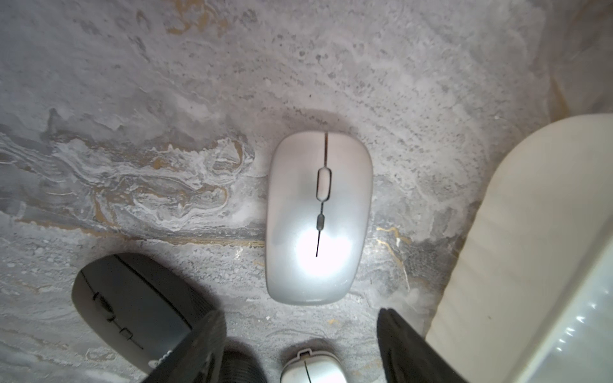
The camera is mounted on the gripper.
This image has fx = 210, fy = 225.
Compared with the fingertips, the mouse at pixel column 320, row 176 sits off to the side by 0.4 in to the right.
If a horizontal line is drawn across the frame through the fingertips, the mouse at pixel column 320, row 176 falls above it.
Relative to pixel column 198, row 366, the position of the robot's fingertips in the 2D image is higher.
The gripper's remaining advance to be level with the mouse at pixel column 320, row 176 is 1.7 in.
